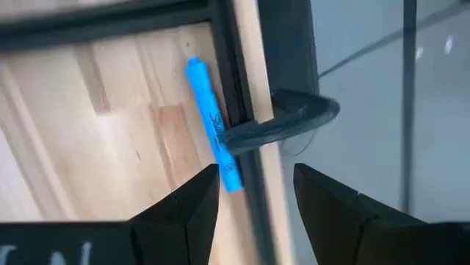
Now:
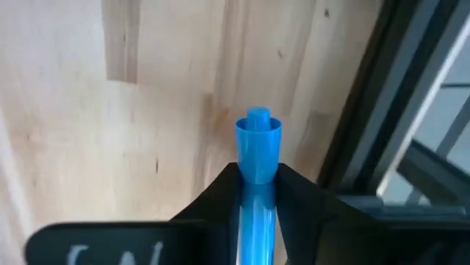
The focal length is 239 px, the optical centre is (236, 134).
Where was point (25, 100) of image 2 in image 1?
[57, 142]
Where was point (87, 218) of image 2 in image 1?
[109, 206]
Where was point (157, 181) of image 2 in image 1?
[142, 164]
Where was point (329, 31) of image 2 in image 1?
[193, 51]
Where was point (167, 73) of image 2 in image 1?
[125, 101]
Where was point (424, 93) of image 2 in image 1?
[243, 60]
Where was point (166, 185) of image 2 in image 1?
[148, 166]
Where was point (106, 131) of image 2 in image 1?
[104, 144]
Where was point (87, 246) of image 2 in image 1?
on the gripper
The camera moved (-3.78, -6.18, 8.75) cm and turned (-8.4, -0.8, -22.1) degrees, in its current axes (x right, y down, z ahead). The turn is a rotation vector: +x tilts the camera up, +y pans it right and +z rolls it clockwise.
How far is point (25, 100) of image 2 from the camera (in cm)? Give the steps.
In image 1: (57, 142)
Lens distortion: small
Without the rotation = (57, 142) rotated by (8.4, 0.8, 22.1) degrees = (74, 39)
Disparity in y = 39 - 100 = -61 px
Pixels from centre = 39 - 134 = -95 px
Depth = (focal length · move down - pixels from centre · move ahead) / disparity = (239 · (-6.18) - (-95) · 8.75) / (-61) = (-1477.02 - (-831.25)) / (-61) = -645.77 / (-61) = 10.6 cm
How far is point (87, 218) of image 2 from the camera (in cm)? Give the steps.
In image 1: (109, 206)
Lens distortion: small
Without the rotation = (109, 206) rotated by (8.4, 0.8, 22.1) degrees = (105, 119)
Disparity in y = 119 - 218 = -99 px
Pixels from centre = 119 - 134 = -15 px
Depth = (focal length · move down - pixels from centre · move ahead) / disparity = (239 · (-6.18) - (-15) · 8.75) / (-99) = (-1477.02 - (-131.25)) / (-99) = -1345.77 / (-99) = 13.6 cm
